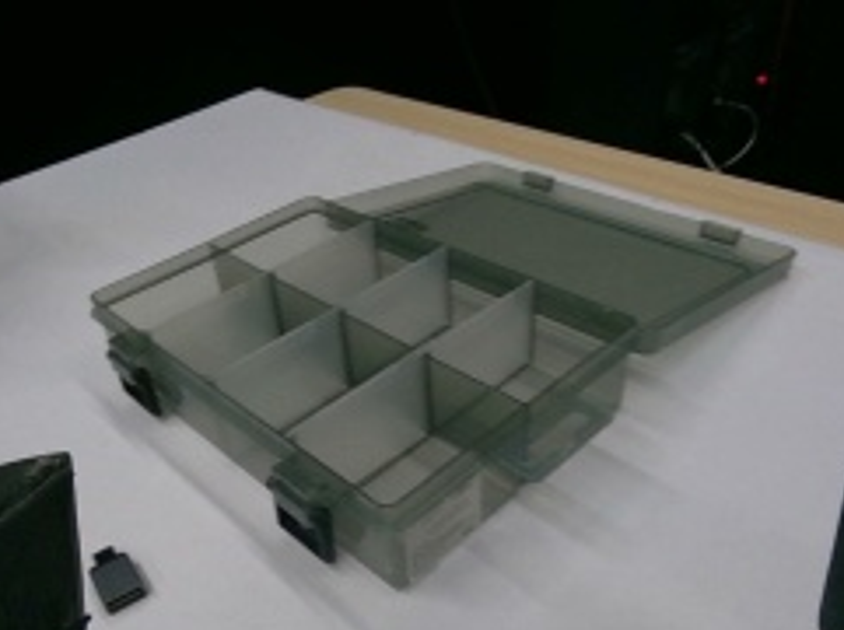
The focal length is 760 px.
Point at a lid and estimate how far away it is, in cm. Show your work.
Pixel: (667, 267)
Opposite edges: (353, 196), (735, 302)
Apparent size = √((735 - 353)² + (302 - 196)²) = 396 px
Actual size ≈ 20.3 cm
Distance from the camera = focal length × actual size / apparent size = 760 × 20.3 / 396 = 39.0 cm
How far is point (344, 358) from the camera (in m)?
0.321
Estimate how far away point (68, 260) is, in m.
0.463
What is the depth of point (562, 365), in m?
0.319
